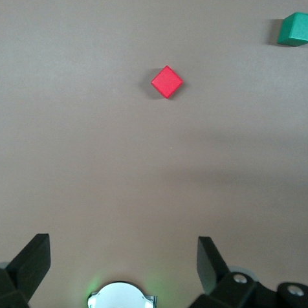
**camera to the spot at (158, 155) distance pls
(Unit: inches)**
24.5in

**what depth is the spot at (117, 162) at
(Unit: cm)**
62.3cm

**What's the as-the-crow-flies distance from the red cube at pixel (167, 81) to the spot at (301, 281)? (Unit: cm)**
66.4cm

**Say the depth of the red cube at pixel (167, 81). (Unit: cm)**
53.4cm

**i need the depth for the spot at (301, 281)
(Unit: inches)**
28.3in

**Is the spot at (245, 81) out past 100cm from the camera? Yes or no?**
No

